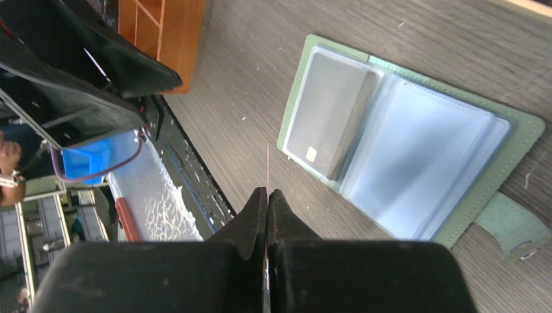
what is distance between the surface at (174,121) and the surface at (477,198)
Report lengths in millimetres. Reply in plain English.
The estimated distance from the surface at (477,198) to the surface at (174,121) is 426 millimetres.
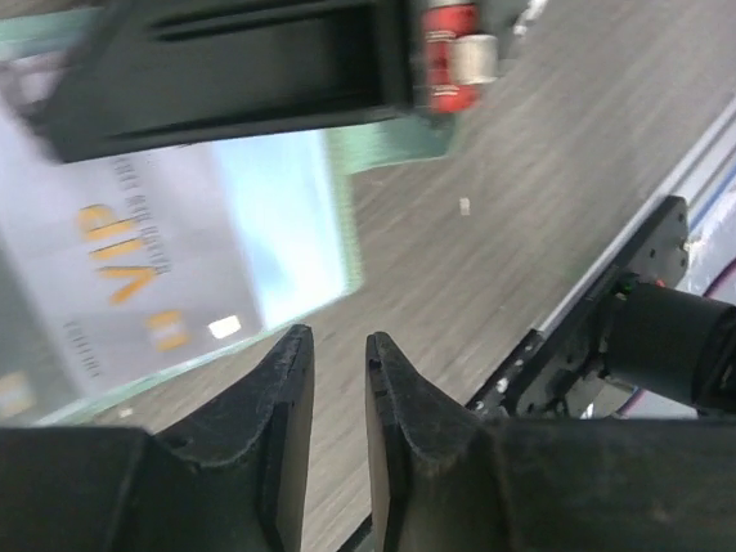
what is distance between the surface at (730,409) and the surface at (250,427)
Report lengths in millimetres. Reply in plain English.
The estimated distance from the surface at (250,427) to the surface at (730,409) is 281 millimetres.
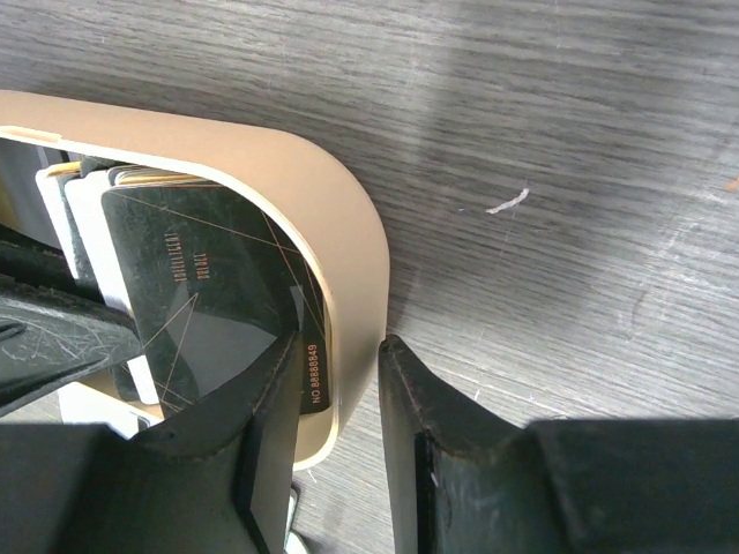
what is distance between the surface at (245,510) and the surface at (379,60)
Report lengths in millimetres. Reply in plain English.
The estimated distance from the surface at (379,60) to the surface at (245,510) is 107 millimetres.
